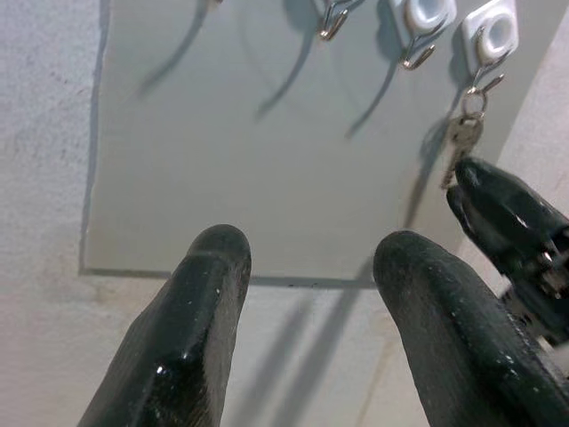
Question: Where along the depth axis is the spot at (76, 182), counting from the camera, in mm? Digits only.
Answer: 196

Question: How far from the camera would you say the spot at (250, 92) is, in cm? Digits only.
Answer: 20.7

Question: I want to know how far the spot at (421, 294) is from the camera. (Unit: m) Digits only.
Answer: 0.074

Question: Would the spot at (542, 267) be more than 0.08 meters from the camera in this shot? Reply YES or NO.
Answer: YES.

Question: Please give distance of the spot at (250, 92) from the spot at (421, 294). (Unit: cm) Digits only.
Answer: 16.6

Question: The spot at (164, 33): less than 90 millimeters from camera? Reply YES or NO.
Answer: NO.

